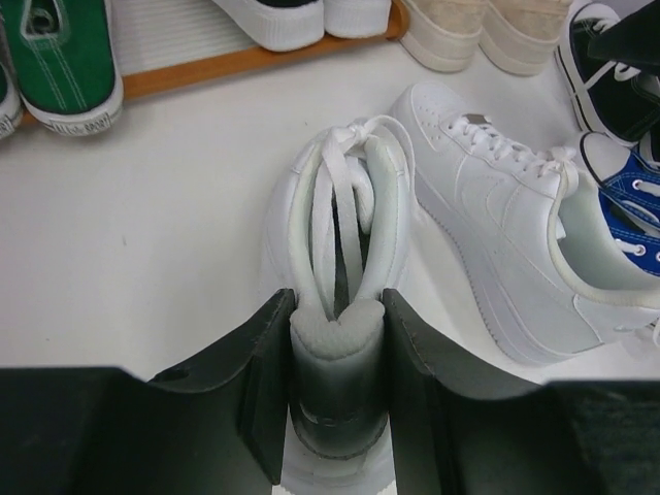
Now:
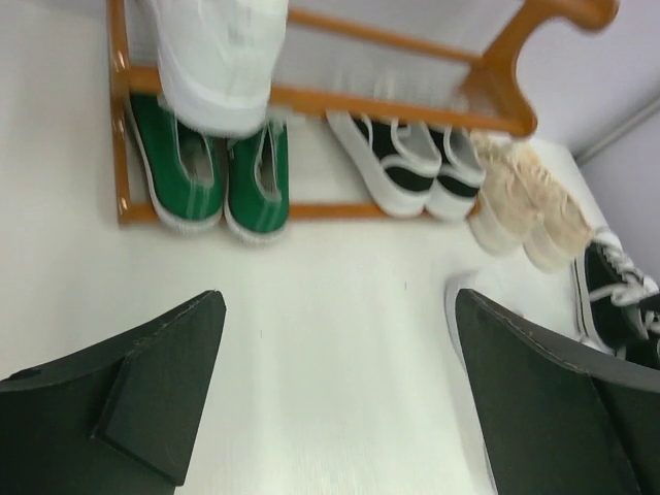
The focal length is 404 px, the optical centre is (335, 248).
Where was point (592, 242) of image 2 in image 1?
[576, 21]
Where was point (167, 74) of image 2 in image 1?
out of view
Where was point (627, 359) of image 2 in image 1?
[653, 143]
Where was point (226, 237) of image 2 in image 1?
[61, 143]
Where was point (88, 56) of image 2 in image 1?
out of view
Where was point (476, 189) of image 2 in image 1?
out of view
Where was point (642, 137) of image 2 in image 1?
out of view
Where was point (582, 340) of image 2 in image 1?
[586, 139]
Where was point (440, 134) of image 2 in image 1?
out of view
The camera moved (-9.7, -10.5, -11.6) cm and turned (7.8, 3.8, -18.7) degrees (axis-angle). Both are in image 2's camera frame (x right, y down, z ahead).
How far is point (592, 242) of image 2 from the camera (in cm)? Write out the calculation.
Same point in image 1: (576, 21)
Lens distortion: small
Without the rotation = (576, 21) rotated by (-7.8, -3.8, 18.7) degrees = (576, 170)
Disparity in y = 170 − 242 = -72 px
Pixels from centre = 170 − 248 = -78 px
Depth = (focal length × move down − pixels from centre × move ahead) ÷ disparity = (404 × (-10.5) − (-78) × (-11.6)) ÷ (-72) = (-4242 − 904.8) ÷ (-72) = -5146.8 ÷ (-72) = 71.5 cm
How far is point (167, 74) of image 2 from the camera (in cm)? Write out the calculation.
Same point in image 1: out of view, so can't triangulate
Depth ≈ 28.6 cm
